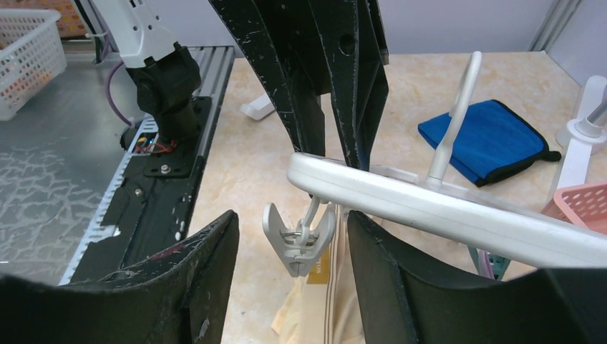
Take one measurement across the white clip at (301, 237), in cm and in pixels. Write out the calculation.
True span ~ 2.9 cm
Endpoints: (270, 242), (334, 232)
Span in pixels = sqrt((334 - 270)**2 + (242 - 232)**2) = 65 px
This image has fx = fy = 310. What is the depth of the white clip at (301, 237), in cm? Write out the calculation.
Depth = focal length * true span / span in pixels = 310 * 2.9 / 65 = 13.8 cm
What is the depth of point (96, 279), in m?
0.359
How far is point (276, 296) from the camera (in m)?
0.352
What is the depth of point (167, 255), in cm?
9.1
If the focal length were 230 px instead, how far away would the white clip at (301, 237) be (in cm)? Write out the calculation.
Depth = focal length * true span / span in pixels = 230 * 2.9 / 65 = 10.3 cm
